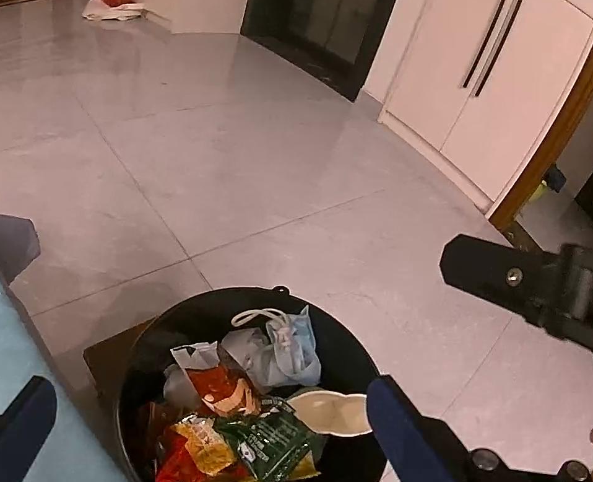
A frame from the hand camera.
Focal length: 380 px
From the camera, how far is the point at [480, 209]? I need it in centimetres. Just the number.
145.4
From the camera, how far is the point at [306, 399]? I need it in centimetres. Just the number.
27.7
From the camera, how far is the point at [232, 152]? I need it in centimetres. Just the number.
111.5
From the camera, how far is the point at [346, 163]? I need it in centimetres. Just the number.
129.0
From the camera, how far is the point at [57, 93]? I need it in centimetres. Just the number.
110.0
From the camera, how far is the point at [452, 26]? I need it in centimetres. Just the number.
126.2
How far from the camera would you say the point at [44, 241] is? I need it in centimetres. Just the number.
67.4
Compute the norm of the vector from the point at [44, 241] to the point at [232, 152]. I need it in centimetres. Just the number.
61.4
